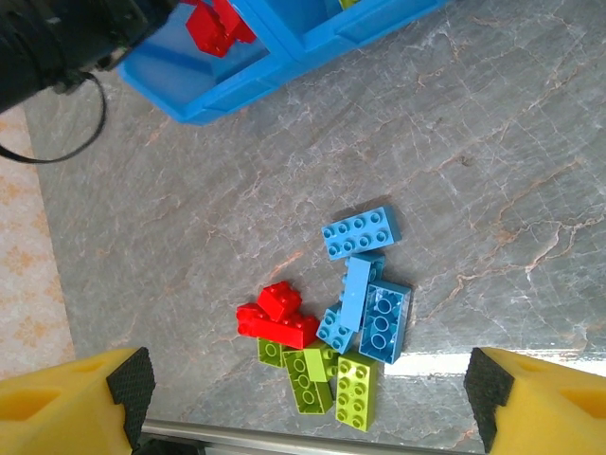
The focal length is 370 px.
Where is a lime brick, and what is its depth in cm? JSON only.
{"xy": [320, 355], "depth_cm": 33.7}
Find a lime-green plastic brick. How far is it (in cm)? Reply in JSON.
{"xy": [356, 378], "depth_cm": 32.9}
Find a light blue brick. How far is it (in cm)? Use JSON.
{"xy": [388, 300], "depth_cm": 30.5}
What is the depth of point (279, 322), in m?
0.365
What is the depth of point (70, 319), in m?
0.689
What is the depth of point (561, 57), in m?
0.244
